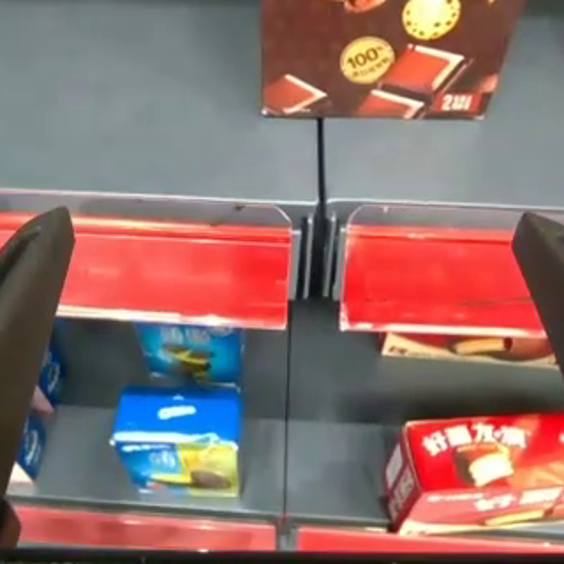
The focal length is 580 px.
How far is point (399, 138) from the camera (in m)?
0.234
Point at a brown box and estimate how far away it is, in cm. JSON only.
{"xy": [393, 2], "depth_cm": 20.5}
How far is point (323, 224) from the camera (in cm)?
21.8
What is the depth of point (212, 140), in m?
0.235
